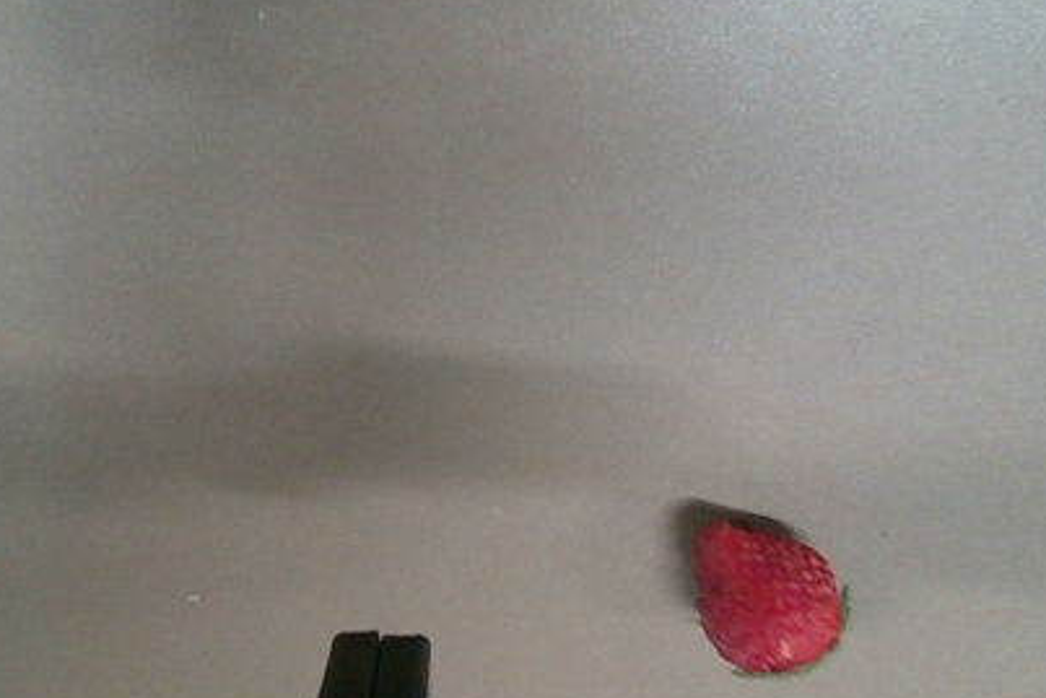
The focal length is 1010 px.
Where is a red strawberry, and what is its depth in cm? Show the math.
Pixel: (772, 603)
Opposite edges: (761, 520), (780, 671)
Apparent size = sqrt((780 - 761)**2 + (671 - 520)**2) = 152 px
True size ~ 3.4 cm
Depth = focal length * true size / apparent size = 1010 * 3.4 / 152 = 22.6 cm
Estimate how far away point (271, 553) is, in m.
0.254
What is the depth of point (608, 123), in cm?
20.5
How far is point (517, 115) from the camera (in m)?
0.207
